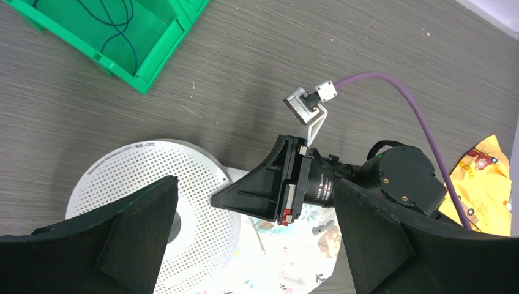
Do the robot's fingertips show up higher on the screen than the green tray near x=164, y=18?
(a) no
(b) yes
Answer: (a) no
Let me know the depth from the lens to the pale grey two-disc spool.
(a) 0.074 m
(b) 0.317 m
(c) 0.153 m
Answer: (b) 0.317 m
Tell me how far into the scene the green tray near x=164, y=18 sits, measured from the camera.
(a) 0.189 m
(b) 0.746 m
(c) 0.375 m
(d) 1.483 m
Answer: (c) 0.375 m
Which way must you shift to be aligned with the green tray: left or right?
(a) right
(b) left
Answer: (b) left
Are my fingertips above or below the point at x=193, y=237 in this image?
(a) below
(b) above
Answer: (b) above
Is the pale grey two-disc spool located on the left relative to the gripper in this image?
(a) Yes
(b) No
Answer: (a) Yes
